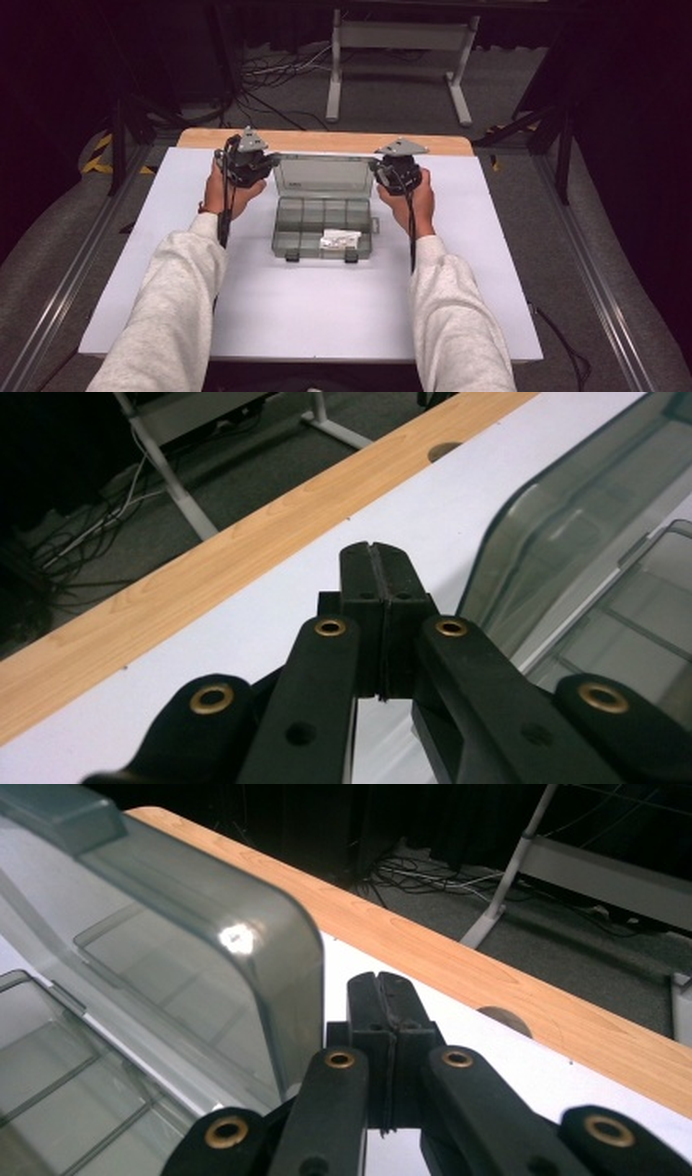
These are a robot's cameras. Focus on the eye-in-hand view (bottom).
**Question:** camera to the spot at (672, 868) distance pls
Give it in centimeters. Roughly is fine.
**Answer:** I'd say 130 cm.

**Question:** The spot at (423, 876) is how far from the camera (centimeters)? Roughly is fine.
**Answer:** The camera is 174 cm from the spot at (423, 876).

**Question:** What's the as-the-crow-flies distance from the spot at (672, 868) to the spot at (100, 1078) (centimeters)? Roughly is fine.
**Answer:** I'd say 180 cm.

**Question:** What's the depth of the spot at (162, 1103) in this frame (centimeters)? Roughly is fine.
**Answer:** That's 19 cm.

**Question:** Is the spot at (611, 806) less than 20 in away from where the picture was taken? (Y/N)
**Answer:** N

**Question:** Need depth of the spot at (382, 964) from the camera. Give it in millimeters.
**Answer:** It's roughly 290 mm from the lens.

